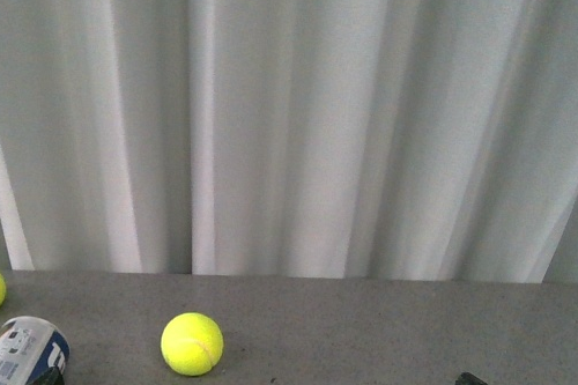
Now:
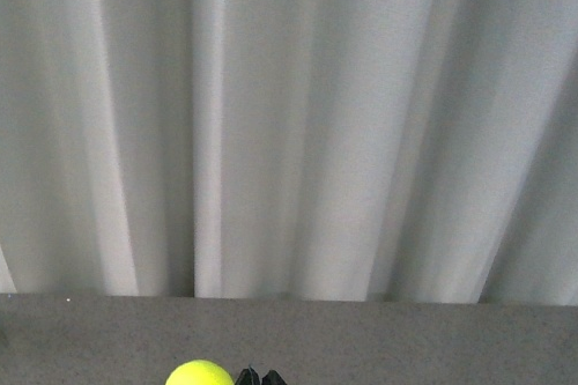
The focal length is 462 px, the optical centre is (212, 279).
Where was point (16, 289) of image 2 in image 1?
[34, 267]
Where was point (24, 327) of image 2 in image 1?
[41, 297]
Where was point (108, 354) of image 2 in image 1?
[114, 317]
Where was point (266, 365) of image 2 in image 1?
[252, 326]
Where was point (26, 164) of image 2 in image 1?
[45, 154]
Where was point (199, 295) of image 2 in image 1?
[195, 272]
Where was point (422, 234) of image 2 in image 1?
[393, 217]
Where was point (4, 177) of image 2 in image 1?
[26, 164]
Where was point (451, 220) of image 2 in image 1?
[417, 204]
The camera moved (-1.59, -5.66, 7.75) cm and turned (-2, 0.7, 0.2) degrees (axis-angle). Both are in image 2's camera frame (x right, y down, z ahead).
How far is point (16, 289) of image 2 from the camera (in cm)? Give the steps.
Same point in image 1: (34, 267)
Lens distortion: small
Without the rotation = (34, 267) rotated by (2, -0.7, -0.2) degrees = (27, 251)
Parallax in y = 251 - 289 = -38 px
Pixels from centre = 251 - 279 = -28 px
Depth = (focal length * move down - pixels from centre * move ahead) / parallax = (462 * (-5.66) - (-28) * 7.75) / (-38) = (-2614.92 - (-217)) / (-38) = -2397.92 / (-38) = 63.1 cm
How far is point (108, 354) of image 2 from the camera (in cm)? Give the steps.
Same point in image 1: (114, 317)
Lens distortion: small
Without the rotation = (114, 317) rotated by (2, -0.7, -0.2) degrees = (108, 301)
Parallax in y = 301 - 354 = -53 px
Pixels from centre = 301 - 279 = 22 px
Depth = (focal length * move down - pixels from centre * move ahead) / parallax = (462 * (-5.66) - 22 * 7.75) / (-53) = (-2614.92 - 170.5) / (-53) = -2785.42 / (-53) = 52.6 cm
